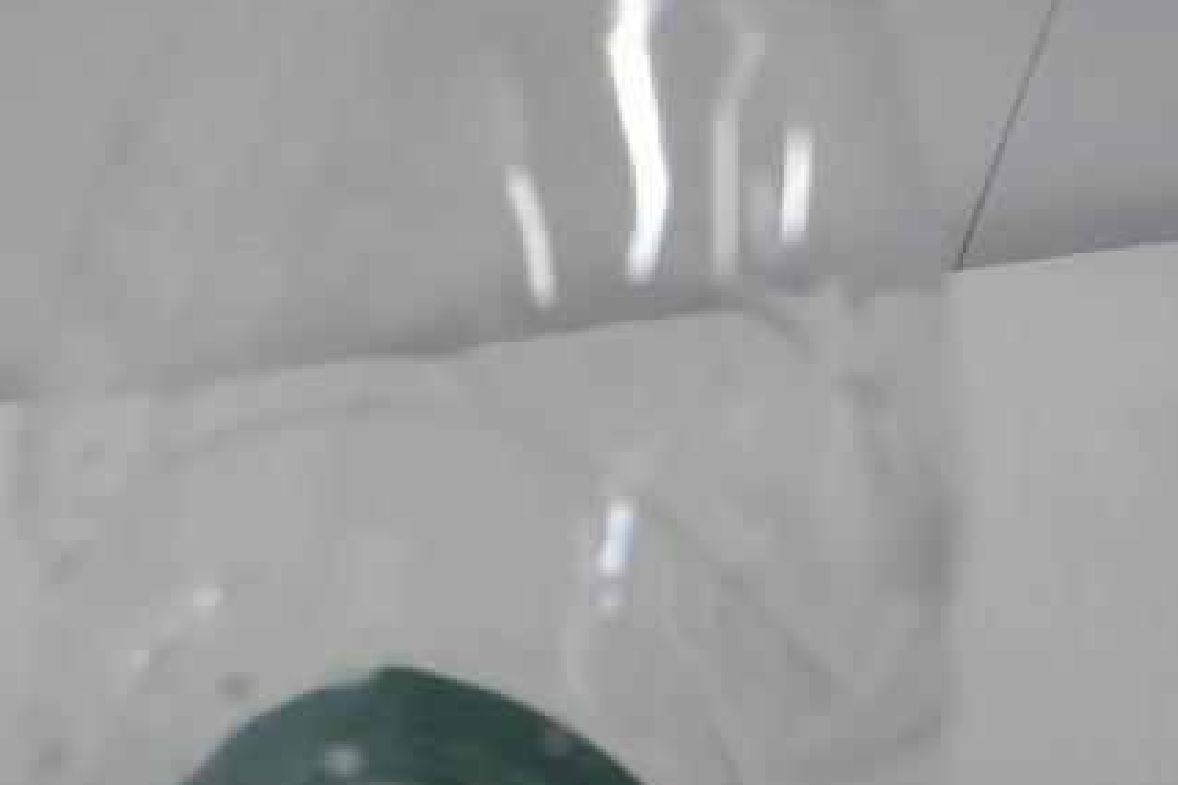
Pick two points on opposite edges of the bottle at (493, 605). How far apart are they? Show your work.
True size ≈ 19.3 cm
Edge pixels: (34, 605), (945, 605)
Apparent size = 945 - 34 = 911 px
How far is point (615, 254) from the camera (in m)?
0.409
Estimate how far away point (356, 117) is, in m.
0.337
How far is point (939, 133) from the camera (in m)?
0.448
